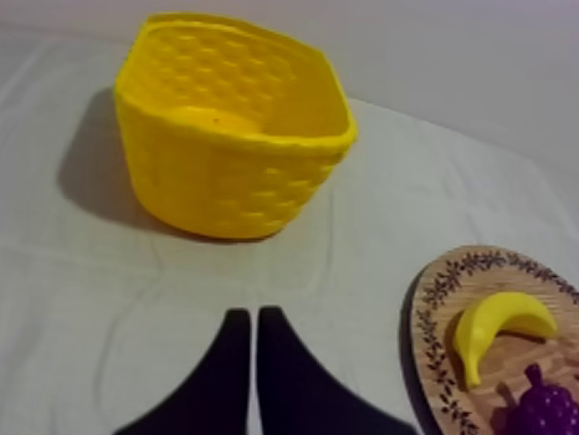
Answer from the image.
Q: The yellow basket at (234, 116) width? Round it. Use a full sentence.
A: Edge to edge, the yellow basket at (234, 116) spans 18 cm.
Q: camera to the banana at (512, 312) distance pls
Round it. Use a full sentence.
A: In camera coordinates, the banana at (512, 312) has a depth of 39 cm.
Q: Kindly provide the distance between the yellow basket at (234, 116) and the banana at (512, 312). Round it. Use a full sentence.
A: The vector from the yellow basket at (234, 116) to the banana at (512, 312) has a length of 36 cm.
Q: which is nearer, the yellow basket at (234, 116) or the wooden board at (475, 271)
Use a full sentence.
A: Out of the yellow basket at (234, 116) and the wooden board at (475, 271), closest to the camera is the wooden board.
